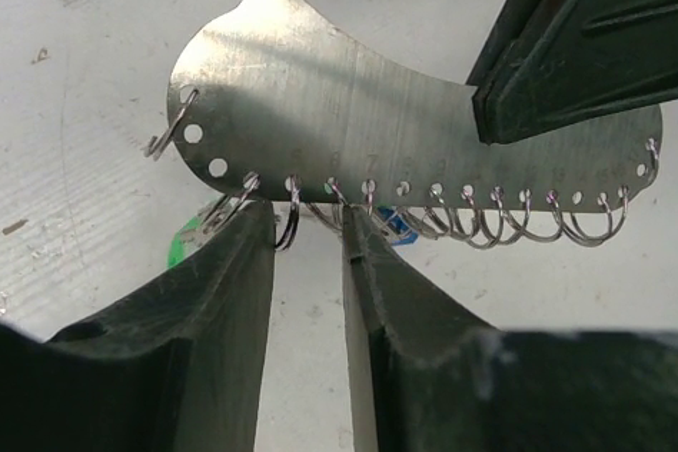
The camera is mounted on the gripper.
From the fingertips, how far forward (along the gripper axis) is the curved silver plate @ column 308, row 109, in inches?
0.7 inches
